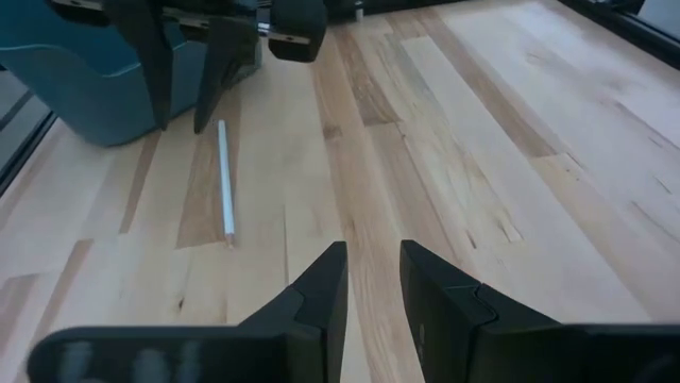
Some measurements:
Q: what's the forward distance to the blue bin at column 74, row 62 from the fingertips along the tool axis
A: 21.7 cm forward.
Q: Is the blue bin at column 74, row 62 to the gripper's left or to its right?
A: From what I can see, left.
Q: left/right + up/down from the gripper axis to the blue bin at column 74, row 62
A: Move the gripper 23.9 cm left and 5.8 cm up.
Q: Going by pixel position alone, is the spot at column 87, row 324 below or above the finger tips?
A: The spot at column 87, row 324 appears below the finger tips in the image.
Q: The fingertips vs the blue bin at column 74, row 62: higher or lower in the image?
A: The fingertips are lower in the image.
